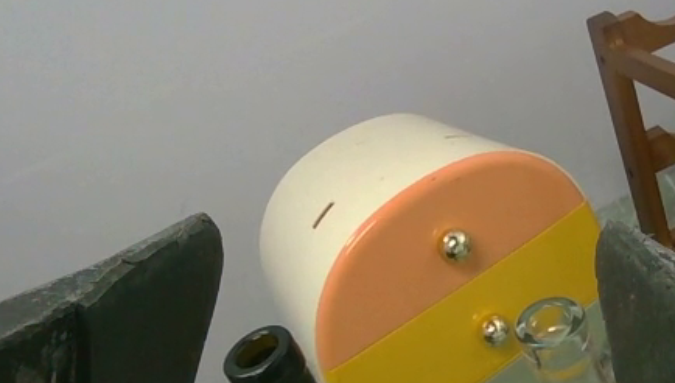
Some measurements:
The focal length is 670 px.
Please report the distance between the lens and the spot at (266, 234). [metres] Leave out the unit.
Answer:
0.559
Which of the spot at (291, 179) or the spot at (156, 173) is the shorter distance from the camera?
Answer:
spot at (291, 179)
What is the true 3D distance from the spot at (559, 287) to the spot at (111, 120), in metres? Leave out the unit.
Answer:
0.421
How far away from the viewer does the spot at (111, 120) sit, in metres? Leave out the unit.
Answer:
0.640
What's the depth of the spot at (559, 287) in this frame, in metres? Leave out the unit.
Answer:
0.474
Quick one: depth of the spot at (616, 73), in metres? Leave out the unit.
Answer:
0.512
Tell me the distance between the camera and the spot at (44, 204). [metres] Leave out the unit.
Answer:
0.659
